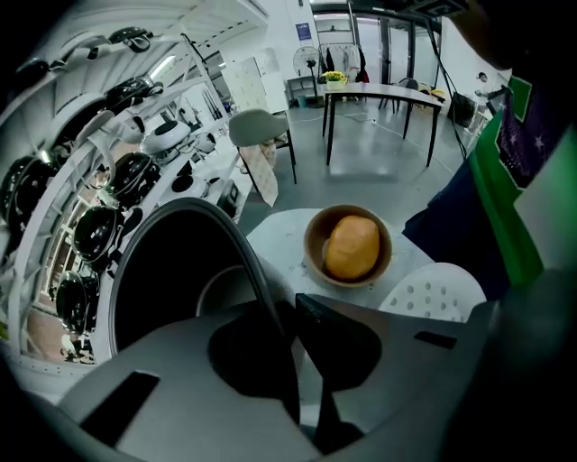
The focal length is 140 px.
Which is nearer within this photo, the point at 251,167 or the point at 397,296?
the point at 397,296

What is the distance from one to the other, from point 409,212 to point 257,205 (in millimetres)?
1469

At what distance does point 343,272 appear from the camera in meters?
0.162

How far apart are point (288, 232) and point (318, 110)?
3.629m

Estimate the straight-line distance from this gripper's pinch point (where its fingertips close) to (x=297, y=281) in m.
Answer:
0.109

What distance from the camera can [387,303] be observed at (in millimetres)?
159

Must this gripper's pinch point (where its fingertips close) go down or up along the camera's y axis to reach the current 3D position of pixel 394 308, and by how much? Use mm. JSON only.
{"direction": "down", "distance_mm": 62}

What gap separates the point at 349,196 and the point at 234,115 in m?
1.128

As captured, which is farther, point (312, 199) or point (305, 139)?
point (305, 139)

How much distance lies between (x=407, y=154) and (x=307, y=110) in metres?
2.553

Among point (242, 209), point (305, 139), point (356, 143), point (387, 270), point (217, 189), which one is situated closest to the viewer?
point (387, 270)

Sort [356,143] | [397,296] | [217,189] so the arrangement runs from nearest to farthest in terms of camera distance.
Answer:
[397,296]
[217,189]
[356,143]

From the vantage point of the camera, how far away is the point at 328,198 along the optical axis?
4.041ft

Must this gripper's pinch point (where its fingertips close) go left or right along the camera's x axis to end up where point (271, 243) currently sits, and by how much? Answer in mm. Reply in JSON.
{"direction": "left", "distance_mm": 41}

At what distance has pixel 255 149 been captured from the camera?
1.037 meters

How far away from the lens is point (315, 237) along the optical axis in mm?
216

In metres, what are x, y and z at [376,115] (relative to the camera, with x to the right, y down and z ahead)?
(1.791, -2.374, 2.013)

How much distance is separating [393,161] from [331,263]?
1.844 m

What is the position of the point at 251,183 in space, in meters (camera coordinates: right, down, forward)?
(-0.518, -0.639, 1.769)

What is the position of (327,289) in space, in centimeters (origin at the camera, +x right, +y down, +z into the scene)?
(6.0, 9.1, 19.8)

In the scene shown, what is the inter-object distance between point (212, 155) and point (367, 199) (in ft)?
6.139

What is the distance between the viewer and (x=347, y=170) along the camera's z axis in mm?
1353

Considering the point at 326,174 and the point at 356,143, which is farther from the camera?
the point at 356,143

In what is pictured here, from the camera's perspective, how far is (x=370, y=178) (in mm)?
1241

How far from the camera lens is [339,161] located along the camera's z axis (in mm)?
1461

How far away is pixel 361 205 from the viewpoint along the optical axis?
111.9 cm

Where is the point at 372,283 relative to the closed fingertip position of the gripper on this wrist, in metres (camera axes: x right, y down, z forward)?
(0.123, 0.030, 0.077)
